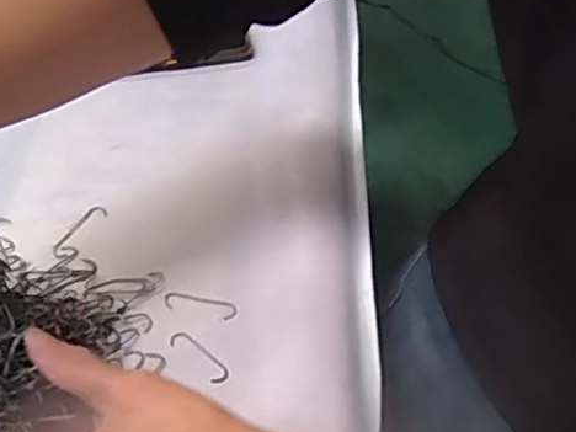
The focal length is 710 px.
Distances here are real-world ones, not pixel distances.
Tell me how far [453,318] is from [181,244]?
0.578 ft

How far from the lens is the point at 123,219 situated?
46.1 centimetres

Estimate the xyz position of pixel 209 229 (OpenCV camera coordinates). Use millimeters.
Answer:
(-51, 9, 464)

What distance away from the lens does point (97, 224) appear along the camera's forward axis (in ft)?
1.49

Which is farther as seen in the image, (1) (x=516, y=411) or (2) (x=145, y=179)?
(2) (x=145, y=179)

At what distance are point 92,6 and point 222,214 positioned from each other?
0.618 feet

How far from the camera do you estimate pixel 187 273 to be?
0.44 metres

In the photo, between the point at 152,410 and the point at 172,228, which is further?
the point at 172,228

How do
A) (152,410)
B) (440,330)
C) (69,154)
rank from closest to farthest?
1. (152,410)
2. (440,330)
3. (69,154)

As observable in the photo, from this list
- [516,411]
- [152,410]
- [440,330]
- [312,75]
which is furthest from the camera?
[312,75]

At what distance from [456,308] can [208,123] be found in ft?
0.74

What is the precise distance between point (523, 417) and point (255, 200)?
217 mm

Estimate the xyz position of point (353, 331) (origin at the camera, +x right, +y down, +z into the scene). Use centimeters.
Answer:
(3.9, 6.8, 41.7)

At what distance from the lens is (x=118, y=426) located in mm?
302

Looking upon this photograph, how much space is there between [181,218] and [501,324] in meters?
0.21

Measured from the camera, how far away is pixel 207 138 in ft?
1.69

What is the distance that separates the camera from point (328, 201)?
1.574 feet

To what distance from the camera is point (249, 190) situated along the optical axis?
48.8 cm

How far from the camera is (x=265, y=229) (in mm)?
464

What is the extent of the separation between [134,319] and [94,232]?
0.07 meters

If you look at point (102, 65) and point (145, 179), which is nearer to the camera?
point (102, 65)

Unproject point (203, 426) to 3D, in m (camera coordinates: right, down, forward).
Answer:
(-0.036, 0.090, 0.303)

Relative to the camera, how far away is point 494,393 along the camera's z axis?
0.40 meters
